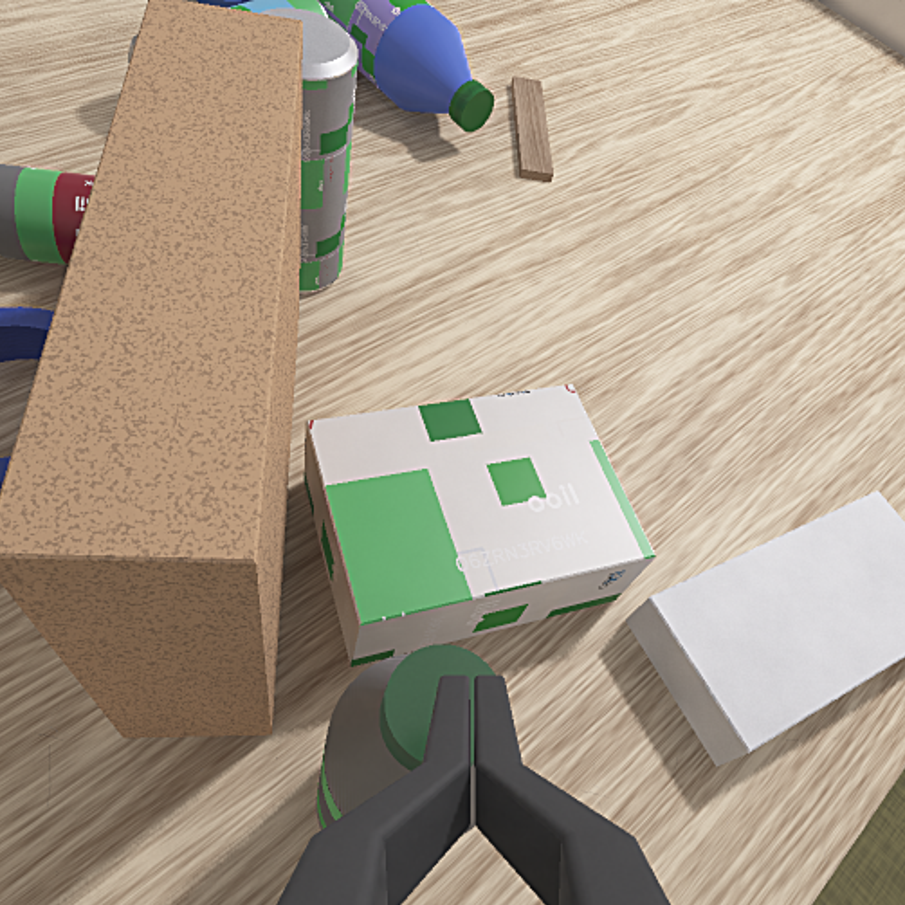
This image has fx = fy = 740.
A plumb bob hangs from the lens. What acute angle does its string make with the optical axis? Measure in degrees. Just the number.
36
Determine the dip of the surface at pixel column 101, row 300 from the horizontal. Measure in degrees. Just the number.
0
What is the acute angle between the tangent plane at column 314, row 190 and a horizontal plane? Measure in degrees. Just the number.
90
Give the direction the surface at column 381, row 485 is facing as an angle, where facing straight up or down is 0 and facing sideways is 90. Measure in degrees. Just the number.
0
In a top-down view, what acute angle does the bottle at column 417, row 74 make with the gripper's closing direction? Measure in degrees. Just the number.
50
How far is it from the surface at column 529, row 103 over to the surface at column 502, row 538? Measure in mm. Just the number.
412
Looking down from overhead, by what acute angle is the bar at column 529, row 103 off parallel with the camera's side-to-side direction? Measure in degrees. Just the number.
89
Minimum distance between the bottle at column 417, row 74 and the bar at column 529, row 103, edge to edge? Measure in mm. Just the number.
32
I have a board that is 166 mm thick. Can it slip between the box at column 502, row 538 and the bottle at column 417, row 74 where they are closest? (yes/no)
yes
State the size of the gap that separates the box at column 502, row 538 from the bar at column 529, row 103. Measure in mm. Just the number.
232
